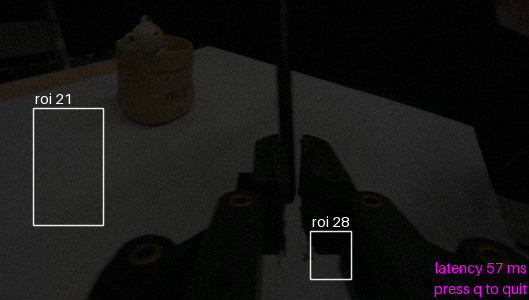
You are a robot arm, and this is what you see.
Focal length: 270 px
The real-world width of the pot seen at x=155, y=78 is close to 7.4 cm.
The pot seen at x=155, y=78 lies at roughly 26.6 cm from the camera.
